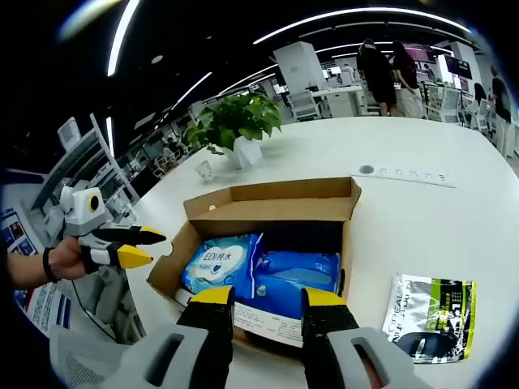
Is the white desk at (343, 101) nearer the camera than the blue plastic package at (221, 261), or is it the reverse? The blue plastic package
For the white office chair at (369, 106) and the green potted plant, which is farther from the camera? The white office chair
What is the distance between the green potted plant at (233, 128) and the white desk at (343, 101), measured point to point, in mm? About 2694 mm
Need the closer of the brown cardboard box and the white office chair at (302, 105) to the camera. The brown cardboard box
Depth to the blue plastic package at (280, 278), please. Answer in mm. About 189 mm
